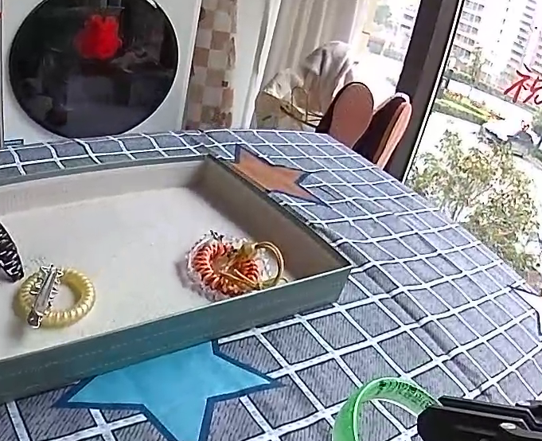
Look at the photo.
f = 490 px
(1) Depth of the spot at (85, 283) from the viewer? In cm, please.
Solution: Around 31.6 cm.
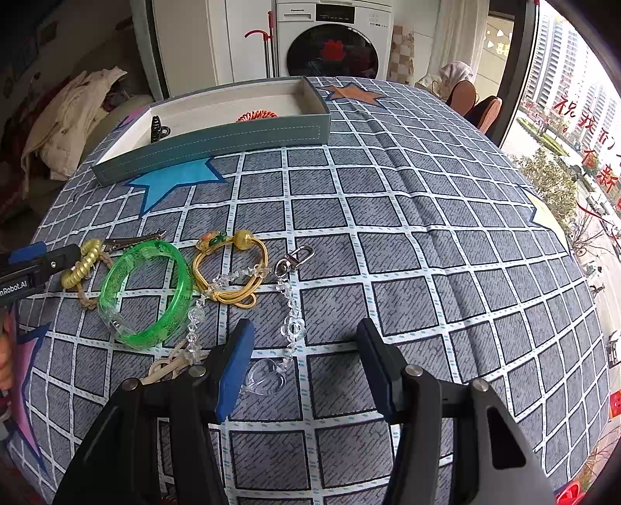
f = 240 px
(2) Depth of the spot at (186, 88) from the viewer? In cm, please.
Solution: Around 82.5 cm.
